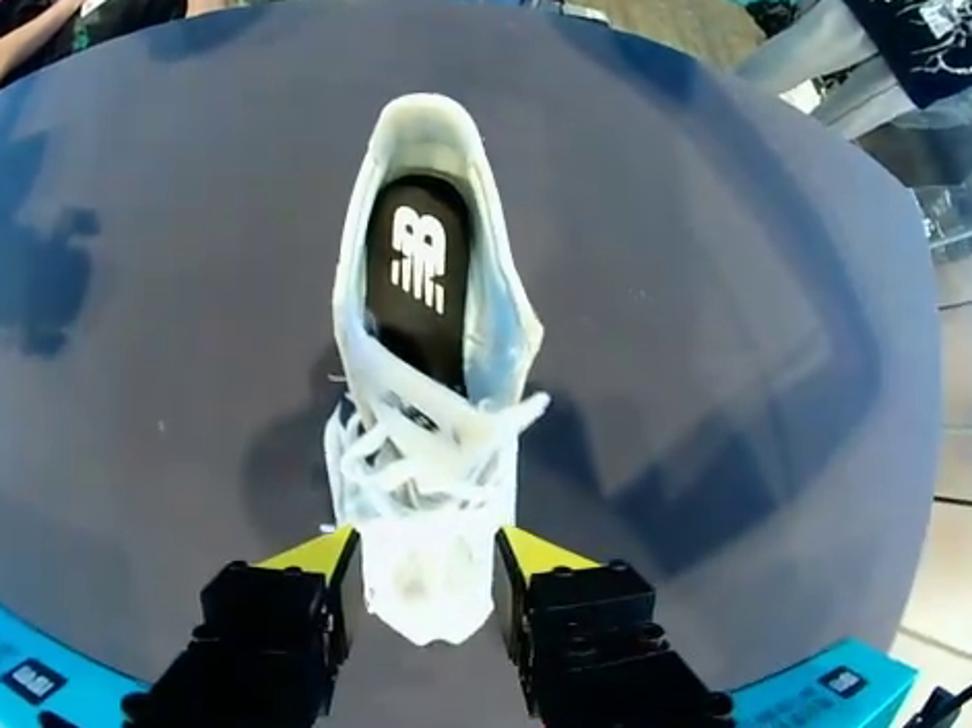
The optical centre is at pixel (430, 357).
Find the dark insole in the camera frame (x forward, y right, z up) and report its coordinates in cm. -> 23.2, -0.7, 6.7
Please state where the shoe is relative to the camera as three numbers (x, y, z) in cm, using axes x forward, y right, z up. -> 23.3, 0.3, 1.9
